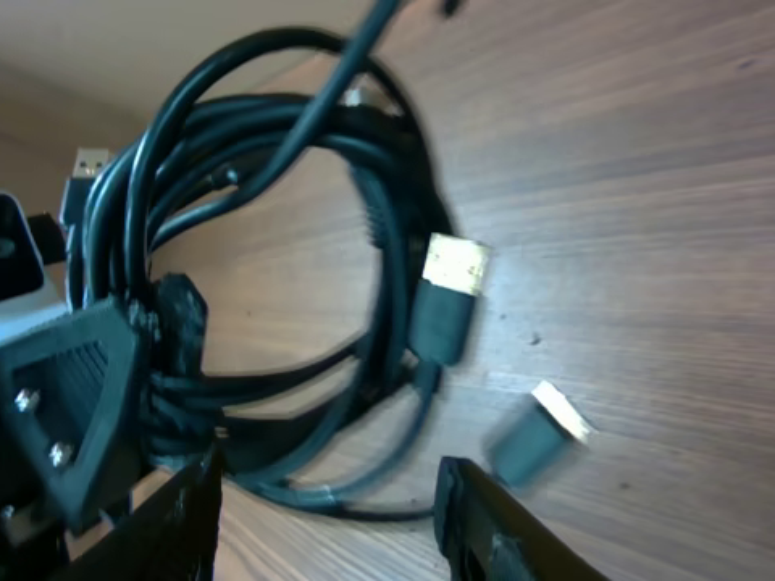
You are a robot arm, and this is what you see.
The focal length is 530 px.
**Gripper pointing at the black USB plug at <457, 257> with under 0.02 m of offset from its axis?**
no

**How deep is the black USB plug at <457, 257> relative to the fingertips, in the gripper's pointing direction? Answer in metres.**
0.056 m

